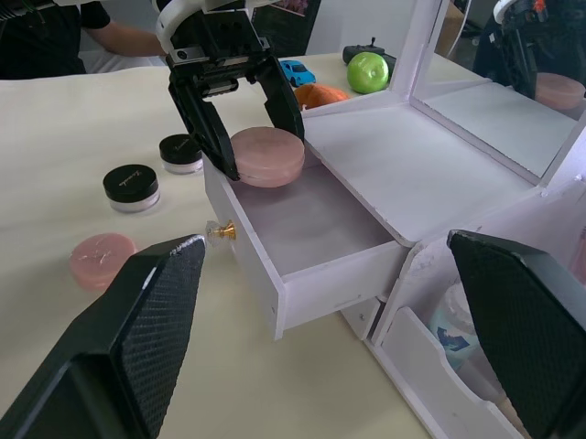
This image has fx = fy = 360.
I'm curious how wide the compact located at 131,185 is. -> roughly 50 millimetres
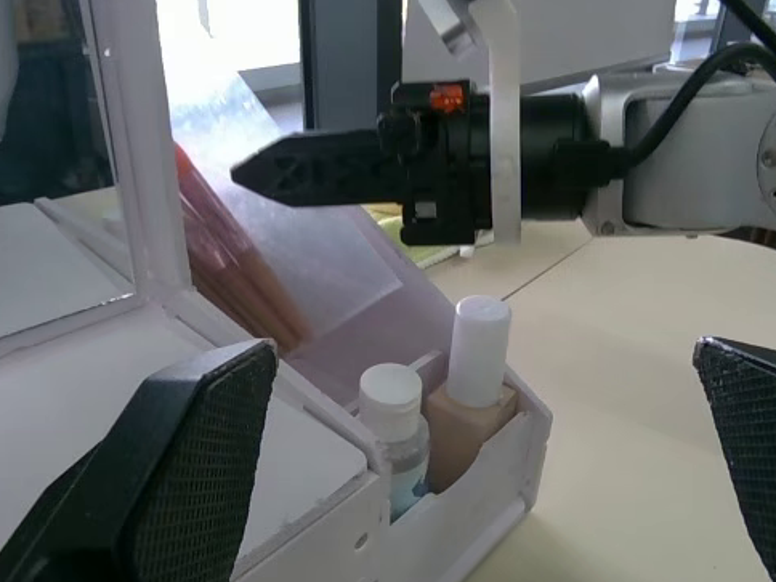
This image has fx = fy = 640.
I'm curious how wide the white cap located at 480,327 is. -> roughly 23 millimetres
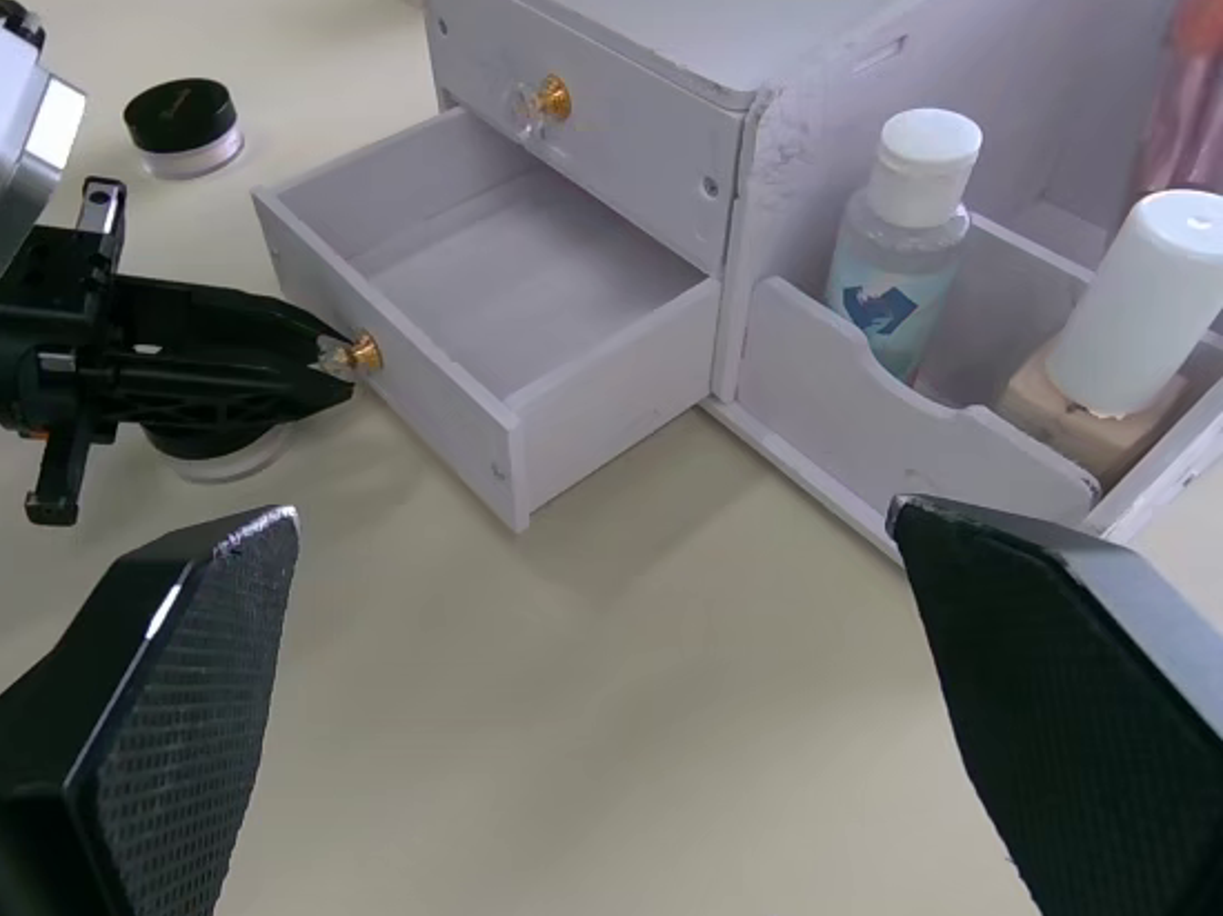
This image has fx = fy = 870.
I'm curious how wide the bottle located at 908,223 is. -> roughly 31 millimetres
